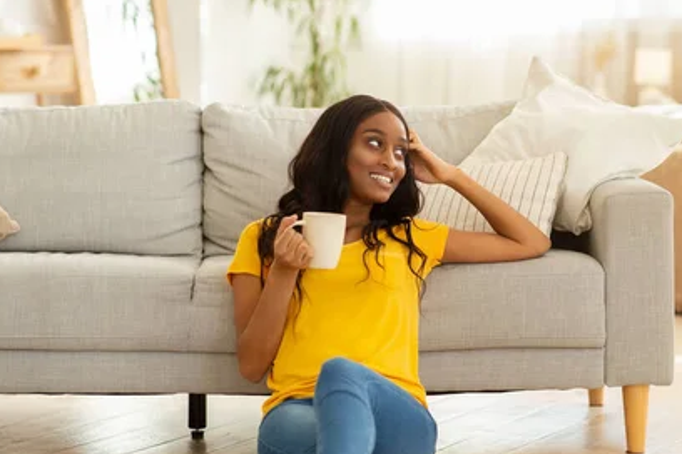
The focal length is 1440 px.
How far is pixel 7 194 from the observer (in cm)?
338

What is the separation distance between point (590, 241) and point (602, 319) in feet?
0.73

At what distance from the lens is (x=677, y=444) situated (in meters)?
3.09

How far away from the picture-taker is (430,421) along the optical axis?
2.57m

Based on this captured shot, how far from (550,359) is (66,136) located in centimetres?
131

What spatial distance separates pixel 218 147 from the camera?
136 inches

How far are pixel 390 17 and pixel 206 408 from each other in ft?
14.6

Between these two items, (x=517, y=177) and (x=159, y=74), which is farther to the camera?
(x=159, y=74)

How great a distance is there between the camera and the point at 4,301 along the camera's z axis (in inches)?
116

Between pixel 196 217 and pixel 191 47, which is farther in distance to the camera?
pixel 191 47

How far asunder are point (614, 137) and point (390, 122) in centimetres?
74

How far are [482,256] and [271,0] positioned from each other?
461 cm

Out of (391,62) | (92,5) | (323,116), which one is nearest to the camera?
(323,116)

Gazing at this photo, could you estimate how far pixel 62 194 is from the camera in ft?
11.1

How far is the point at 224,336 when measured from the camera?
2.92m

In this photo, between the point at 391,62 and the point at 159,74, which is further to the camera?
the point at 391,62

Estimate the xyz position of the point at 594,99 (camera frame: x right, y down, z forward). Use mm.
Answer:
(617, -312, 3493)

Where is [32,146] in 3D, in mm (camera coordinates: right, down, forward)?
(-737, -194, 3453)

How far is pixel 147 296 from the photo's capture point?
294 cm

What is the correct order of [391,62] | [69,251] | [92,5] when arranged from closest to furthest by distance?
[69,251], [92,5], [391,62]

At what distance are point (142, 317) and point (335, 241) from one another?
2.16 feet

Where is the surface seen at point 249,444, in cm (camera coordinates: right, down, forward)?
(-20, 47, 312)

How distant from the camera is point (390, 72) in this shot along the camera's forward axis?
24.5 feet
